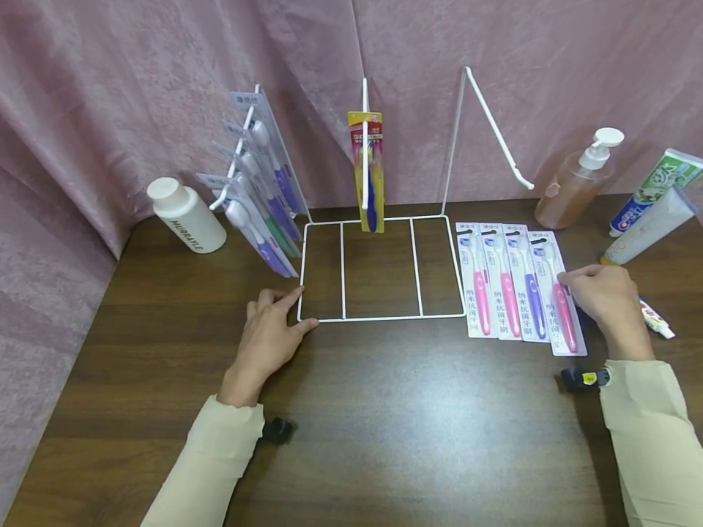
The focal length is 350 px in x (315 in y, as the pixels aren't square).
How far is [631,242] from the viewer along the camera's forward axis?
48.6 cm

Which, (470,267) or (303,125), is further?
(470,267)

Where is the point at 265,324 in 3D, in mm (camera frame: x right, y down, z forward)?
(-115, 89, 470)

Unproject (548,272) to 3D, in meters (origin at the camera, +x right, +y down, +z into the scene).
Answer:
(0.304, 0.016, 0.541)

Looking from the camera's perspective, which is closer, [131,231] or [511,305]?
[511,305]

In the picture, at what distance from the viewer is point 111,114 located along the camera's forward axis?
0.480 meters

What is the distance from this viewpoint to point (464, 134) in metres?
0.504

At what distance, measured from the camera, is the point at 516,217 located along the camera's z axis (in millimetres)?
618

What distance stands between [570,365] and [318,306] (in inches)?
14.37

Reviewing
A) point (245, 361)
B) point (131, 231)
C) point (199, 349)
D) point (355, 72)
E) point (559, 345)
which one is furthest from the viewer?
point (131, 231)

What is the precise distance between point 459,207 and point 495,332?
0.261 meters

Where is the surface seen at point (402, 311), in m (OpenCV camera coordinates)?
(0.079, 0.081, 0.542)

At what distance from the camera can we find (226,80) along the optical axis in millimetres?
426

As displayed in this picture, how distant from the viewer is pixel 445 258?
1.913ft

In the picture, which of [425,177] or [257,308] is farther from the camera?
[425,177]

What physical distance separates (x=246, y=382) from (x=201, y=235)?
0.309m

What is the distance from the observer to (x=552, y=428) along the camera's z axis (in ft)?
1.433

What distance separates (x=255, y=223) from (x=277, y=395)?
0.280 meters

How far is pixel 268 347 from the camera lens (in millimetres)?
444

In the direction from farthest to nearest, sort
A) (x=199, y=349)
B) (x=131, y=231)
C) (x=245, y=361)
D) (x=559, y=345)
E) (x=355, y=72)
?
(x=131, y=231) > (x=199, y=349) > (x=559, y=345) > (x=245, y=361) > (x=355, y=72)

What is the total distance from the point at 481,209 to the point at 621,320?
12.18 inches

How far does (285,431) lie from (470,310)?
1.035 feet

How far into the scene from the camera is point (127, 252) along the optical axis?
2.196 ft
